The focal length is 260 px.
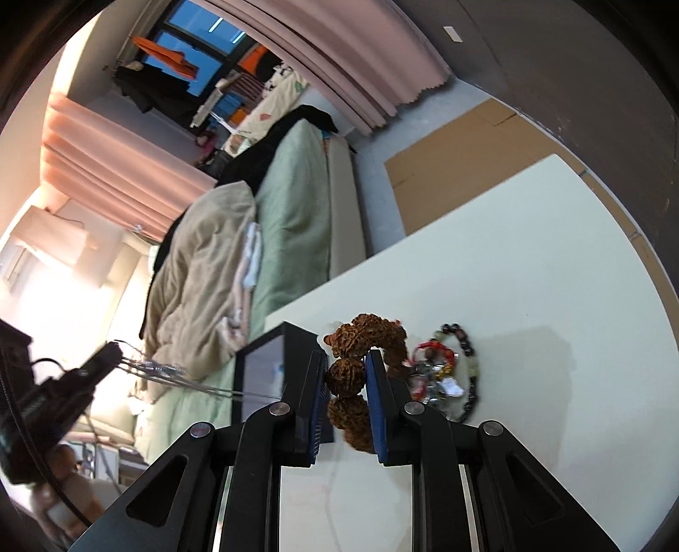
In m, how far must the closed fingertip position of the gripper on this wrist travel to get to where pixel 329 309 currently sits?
0.178

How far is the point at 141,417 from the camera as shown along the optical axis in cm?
115.0

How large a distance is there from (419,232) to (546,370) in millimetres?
178

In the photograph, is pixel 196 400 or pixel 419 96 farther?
pixel 419 96

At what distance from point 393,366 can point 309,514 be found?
19.8cm

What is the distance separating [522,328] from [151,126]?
2.873m

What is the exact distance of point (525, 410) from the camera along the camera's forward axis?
0.125m

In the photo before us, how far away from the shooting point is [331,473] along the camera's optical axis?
203mm

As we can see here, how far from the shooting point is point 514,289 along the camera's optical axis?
0.163 metres

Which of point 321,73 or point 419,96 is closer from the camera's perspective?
point 321,73

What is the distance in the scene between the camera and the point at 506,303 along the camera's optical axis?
0.164m

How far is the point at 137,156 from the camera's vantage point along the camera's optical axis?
1259 millimetres

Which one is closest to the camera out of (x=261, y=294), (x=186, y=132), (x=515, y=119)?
(x=261, y=294)

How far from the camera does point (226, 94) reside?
63.49 inches

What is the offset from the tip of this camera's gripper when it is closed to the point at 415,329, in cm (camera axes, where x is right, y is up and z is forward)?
(6.0, 0.5, 8.6)

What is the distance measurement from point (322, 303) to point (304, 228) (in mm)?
371

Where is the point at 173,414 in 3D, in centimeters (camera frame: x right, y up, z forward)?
(-50.4, -36.4, 59.5)

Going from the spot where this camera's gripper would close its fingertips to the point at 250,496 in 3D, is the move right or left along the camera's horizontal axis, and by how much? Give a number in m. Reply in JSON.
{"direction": "left", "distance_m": 0.023}

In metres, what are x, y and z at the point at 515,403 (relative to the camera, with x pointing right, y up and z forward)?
(0.113, -0.073, 0.132)

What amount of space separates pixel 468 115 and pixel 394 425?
4.302 feet

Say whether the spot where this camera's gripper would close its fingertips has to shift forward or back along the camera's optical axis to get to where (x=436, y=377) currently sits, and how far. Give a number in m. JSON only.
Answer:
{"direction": "forward", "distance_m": 0.043}

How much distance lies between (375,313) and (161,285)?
853 mm

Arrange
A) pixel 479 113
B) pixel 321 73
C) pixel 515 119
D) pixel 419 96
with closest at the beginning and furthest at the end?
1. pixel 515 119
2. pixel 479 113
3. pixel 321 73
4. pixel 419 96

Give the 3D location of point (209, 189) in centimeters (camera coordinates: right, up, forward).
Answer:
(-99.1, 76.0, 164.8)

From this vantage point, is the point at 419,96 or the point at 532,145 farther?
the point at 419,96

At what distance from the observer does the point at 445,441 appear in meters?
0.060

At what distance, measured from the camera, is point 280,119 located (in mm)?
1035
